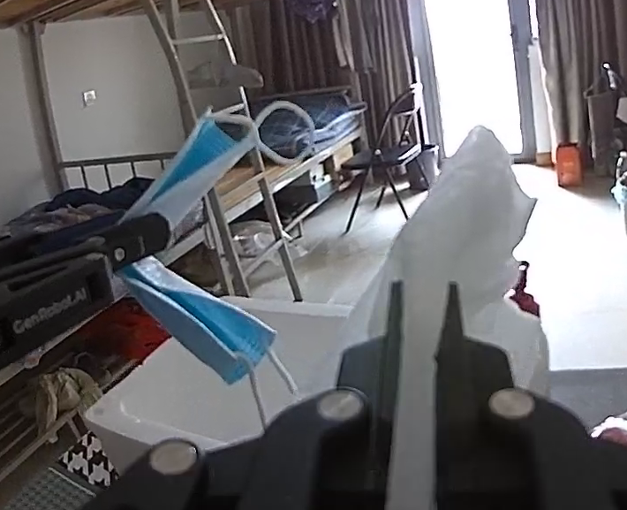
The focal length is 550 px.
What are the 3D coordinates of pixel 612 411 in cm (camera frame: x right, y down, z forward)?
(26.5, 15.7, 43.3)

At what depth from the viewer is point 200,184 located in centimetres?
26.7

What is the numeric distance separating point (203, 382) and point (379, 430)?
0.353 m

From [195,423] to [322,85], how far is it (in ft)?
12.396

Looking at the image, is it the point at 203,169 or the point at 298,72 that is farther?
the point at 298,72

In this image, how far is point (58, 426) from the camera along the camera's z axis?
1619 millimetres

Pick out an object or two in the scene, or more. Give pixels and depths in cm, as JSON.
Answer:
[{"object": "white box", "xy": [172, 398], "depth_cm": 38.4}, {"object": "white crumpled tissue sheet", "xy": [464, 229], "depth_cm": 12.9}]

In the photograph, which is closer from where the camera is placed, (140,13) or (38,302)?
(38,302)

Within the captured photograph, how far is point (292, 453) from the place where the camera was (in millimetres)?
76

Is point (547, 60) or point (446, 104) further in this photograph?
point (446, 104)

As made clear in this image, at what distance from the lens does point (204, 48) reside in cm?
304.4

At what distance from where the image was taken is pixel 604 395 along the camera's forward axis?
0.457 metres

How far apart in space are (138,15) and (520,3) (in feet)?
8.474

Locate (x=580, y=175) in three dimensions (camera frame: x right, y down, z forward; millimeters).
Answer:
(1690, -475, 3119)

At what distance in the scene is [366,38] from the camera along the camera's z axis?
140.17 inches

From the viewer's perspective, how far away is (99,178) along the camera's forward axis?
2.668 meters

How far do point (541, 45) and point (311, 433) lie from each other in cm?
371.4

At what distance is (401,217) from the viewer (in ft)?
10.354
